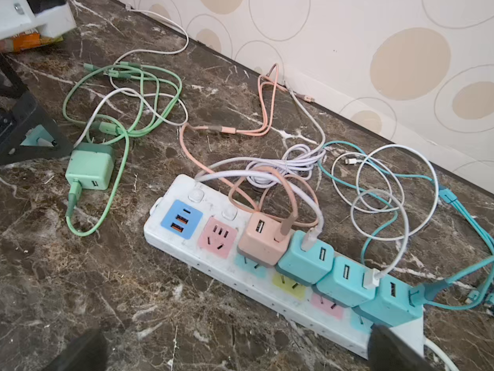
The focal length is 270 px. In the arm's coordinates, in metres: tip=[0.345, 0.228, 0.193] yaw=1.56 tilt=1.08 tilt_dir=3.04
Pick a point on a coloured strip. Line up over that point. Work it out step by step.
Coloured strip: pixel (212, 205)
Going straight down, the gripper lands at: (200, 368)
Error right in the picture ≈ 0.000 m
Error up in the picture ≈ 0.142 m
Picture right, in the arm's axes = (cos(yaw), sin(yaw)) = (cos(1.56), sin(1.56)) = (0.011, 1.000)
Picture up, in the arm's axes = (-sin(yaw), cos(yaw)) = (-1.000, 0.011)
Move = error right · picture right + error up · picture up = 0.000 · (0.011, 1.000) + 0.142 · (-1.000, 0.011) = (-0.142, 0.002) m
New position = tip + move = (0.345, 0.228) + (-0.142, 0.002) = (0.203, 0.230) m
Length of the move = √((-0.142)² + 0.002²) = 0.142 m
Lined up before moving (within 0.02 m)? 0.142 ≥ 0.02, so no
